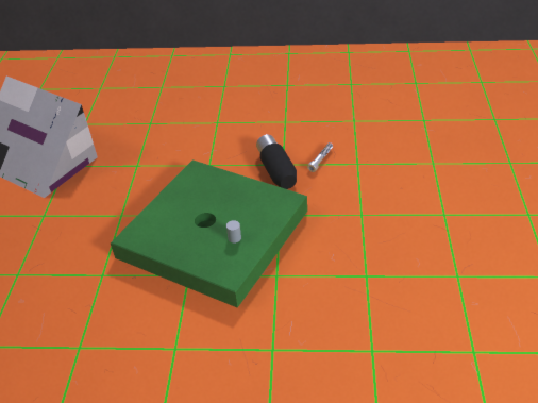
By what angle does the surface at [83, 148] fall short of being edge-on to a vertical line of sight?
0 degrees
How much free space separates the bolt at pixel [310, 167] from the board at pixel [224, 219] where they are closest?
3.3 cm
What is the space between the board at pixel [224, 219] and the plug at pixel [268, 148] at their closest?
0.6 cm
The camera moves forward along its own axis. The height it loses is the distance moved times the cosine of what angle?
48 degrees
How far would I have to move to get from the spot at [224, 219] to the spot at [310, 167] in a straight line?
7.5 cm
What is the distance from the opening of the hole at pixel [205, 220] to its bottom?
0.6 cm
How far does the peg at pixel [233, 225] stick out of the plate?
0.9 cm
